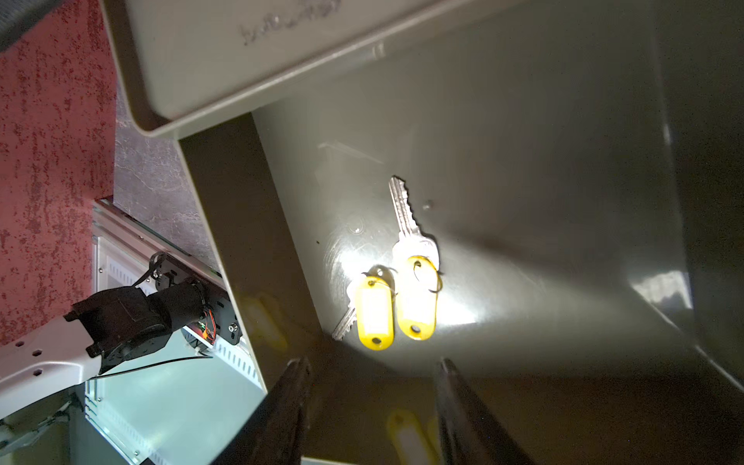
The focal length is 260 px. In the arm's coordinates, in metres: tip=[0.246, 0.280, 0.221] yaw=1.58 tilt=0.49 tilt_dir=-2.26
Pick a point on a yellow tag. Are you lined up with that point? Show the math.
Yellow tag: pixel (373, 299)
Where the gripper would land: (409, 304)
Gap right in the image ≈ -0.022 m
Gap up in the image ≈ 0.000 m
Image right, in the arm's axes = (cos(yaw), sin(yaw)) = (cos(1.58), sin(1.58)) = (-0.009, 1.000)
Image up, in the arm's axes = (-sin(yaw), cos(yaw)) = (-1.000, -0.009)
Move = gap right × image right + gap up × image up = -0.022 × (-0.009, 1.000) + 0.000 × (-1.000, -0.009) = (0.000, -0.022) m
New position = tip + move = (0.246, 0.280) + (0.000, -0.022) = (0.246, 0.258) m
Length of the move = √(0.000² + (-0.022)²) = 0.022 m
Lined up (within 0.02 m)? 0.022 ≥ 0.02, so no
